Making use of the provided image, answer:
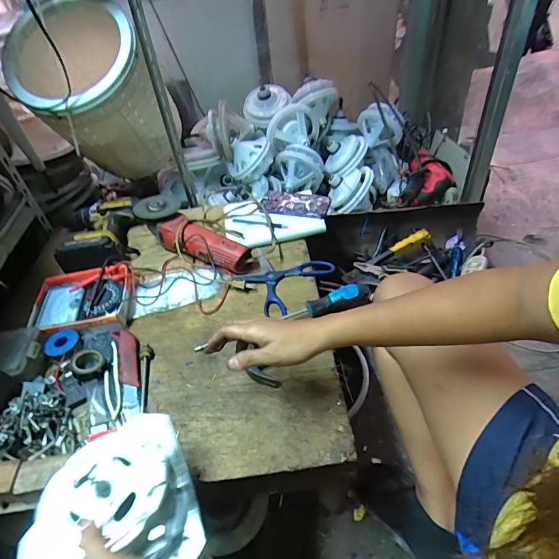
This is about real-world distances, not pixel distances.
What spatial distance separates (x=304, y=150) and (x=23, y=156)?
2.315ft

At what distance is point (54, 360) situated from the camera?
641 mm

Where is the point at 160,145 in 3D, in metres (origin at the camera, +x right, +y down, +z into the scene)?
(-0.308, -0.347, 0.996)

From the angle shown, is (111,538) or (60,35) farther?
(60,35)

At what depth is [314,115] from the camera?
1.140 m

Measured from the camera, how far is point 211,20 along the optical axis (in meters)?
1.105

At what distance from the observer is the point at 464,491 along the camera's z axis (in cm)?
51.2

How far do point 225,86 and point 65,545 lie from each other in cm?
132.5

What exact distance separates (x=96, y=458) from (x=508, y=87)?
3.284 ft

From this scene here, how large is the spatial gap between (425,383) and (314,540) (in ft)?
1.268

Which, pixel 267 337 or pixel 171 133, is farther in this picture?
pixel 171 133

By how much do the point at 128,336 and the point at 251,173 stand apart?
0.627 metres

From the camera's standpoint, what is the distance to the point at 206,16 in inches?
42.85

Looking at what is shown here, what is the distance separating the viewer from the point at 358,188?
1084 millimetres

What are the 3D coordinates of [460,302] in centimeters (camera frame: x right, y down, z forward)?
(19.6, 2.5, 41.7)

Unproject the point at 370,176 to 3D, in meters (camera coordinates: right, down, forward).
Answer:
(0.244, -0.277, 1.036)

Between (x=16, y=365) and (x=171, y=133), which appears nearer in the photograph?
(x=16, y=365)

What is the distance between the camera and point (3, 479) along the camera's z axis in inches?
18.80

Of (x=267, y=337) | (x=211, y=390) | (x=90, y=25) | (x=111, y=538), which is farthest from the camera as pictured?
(x=90, y=25)

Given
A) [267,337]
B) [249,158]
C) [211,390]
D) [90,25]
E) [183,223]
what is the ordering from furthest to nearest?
[249,158] → [90,25] → [183,223] → [211,390] → [267,337]

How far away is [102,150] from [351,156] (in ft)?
2.148

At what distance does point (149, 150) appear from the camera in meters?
0.998

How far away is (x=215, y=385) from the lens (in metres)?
0.587
